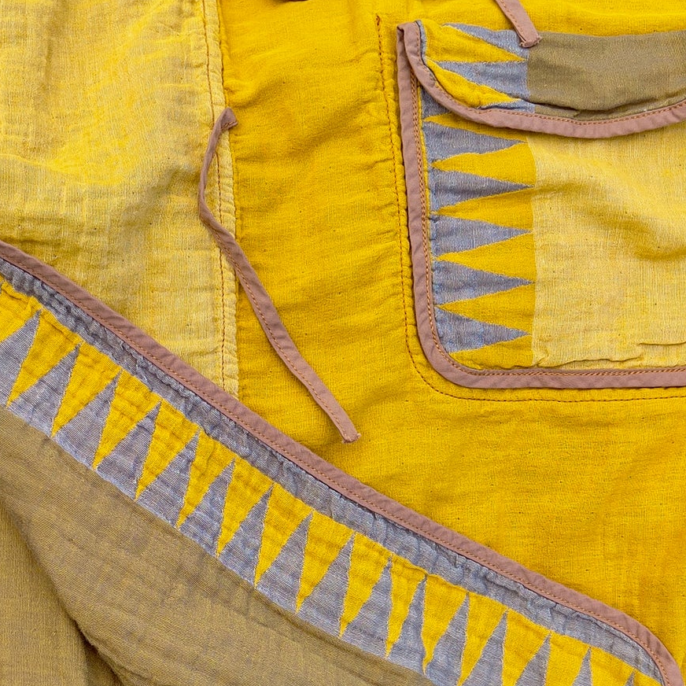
[INFO] max dimension of the mauve fabric tie seen at (x=263, y=300): 0.17 m
[INFO] the mauve fabric tie seen at (x=263, y=300) width estimate: 0.01 m
